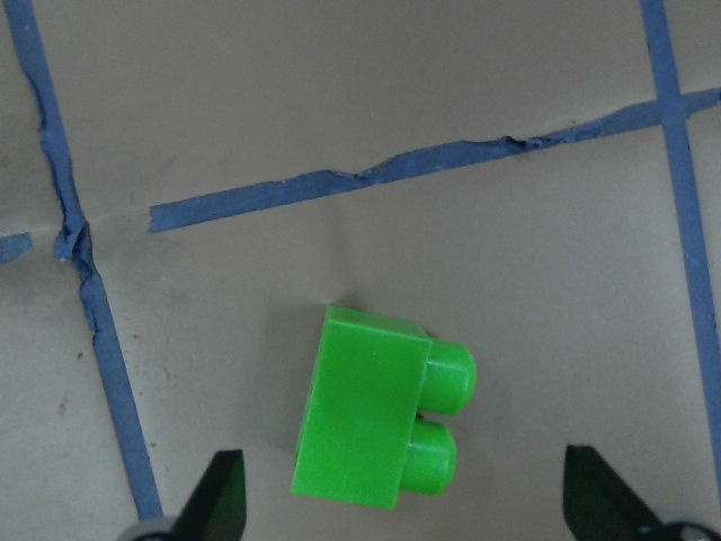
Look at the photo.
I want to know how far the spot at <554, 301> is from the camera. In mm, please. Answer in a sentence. Looking through the camera, the spot at <554, 301> is about 213 millimeters away.
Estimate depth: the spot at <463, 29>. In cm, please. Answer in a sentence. Measured from the camera, the spot at <463, 29> is 20.2 centimeters away.
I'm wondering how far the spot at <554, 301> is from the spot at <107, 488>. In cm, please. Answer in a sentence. The distance separating the spot at <107, 488> and the spot at <554, 301> is roughly 19.6 centimeters.
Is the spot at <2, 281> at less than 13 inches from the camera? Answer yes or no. yes
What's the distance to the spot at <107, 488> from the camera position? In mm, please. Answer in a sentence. The depth of the spot at <107, 488> is 211 millimeters.
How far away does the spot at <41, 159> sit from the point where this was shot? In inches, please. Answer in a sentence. In this image, the depth of the spot at <41, 159> is roughly 7.8 inches.
